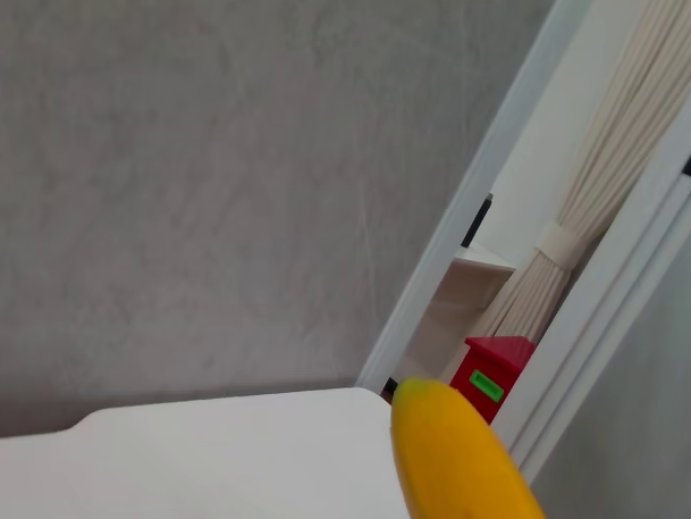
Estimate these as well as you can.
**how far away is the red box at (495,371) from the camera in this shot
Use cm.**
169 cm

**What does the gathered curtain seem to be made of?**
It seems to be made of a soft, pleated fabric.

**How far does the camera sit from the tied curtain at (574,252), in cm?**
202 cm

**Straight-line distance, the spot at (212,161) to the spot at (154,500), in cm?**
25 cm

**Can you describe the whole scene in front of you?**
A smooth white surface lies in front of a plain grey panel, with a rounded yellow object poking up in the foreground. To the right, past a pale frame, there is a cream curtain gathered with a tie, and a red container with a green patch sits near it.

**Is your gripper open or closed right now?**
Can't tell; no gripper jaws are clearly visible.

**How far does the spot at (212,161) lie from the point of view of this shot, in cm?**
53 cm

